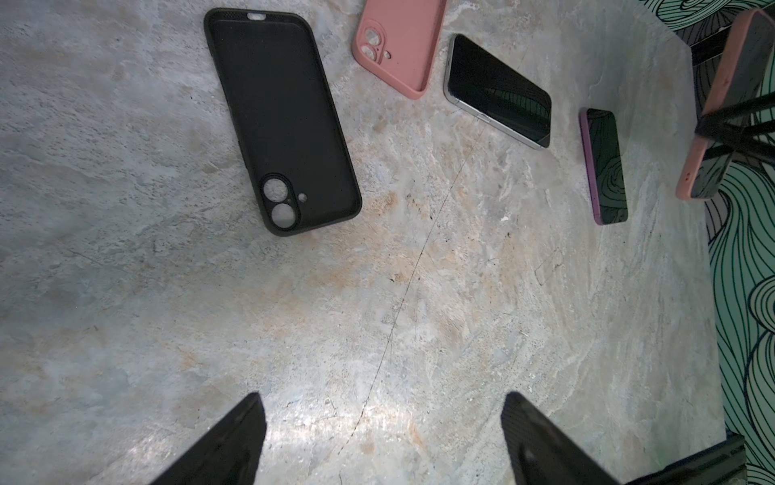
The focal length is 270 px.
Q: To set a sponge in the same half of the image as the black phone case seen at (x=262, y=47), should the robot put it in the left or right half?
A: Left
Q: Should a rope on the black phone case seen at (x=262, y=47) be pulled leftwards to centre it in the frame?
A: No
